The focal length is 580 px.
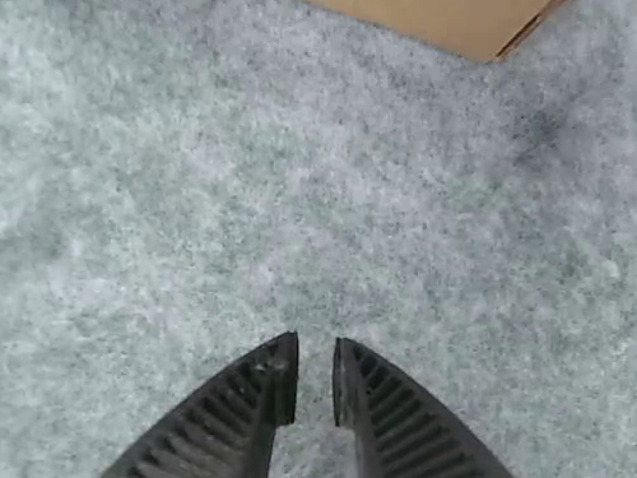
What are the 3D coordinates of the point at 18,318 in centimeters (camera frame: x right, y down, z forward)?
(-9.8, 2.6, 19.3)

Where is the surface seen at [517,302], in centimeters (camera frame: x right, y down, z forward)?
(7.5, 2.4, 21.5)

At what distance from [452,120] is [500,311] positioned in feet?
0.242

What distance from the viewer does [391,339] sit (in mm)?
207

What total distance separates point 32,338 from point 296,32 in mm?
138

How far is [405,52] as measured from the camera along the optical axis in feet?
0.717

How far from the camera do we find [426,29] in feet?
0.691

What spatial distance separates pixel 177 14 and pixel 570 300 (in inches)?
7.02

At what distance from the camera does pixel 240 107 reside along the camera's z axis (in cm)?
20.9

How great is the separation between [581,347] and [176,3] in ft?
0.640

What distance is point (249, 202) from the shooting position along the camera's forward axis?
0.204m

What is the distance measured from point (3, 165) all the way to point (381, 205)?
0.129m

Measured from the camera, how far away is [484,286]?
213mm

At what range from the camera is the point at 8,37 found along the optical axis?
0.202 metres

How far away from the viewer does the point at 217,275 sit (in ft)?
0.655

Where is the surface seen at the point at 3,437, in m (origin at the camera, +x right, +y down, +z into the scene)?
(-0.101, 0.064, 0.188)

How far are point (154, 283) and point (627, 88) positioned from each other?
19.7cm

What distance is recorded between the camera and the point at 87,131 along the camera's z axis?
204mm
